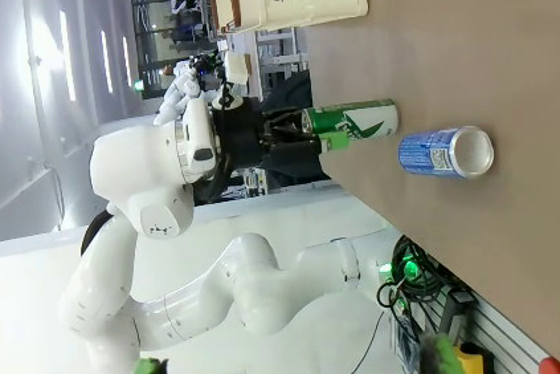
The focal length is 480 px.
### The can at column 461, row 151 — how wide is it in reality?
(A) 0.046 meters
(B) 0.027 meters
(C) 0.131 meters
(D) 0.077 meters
A

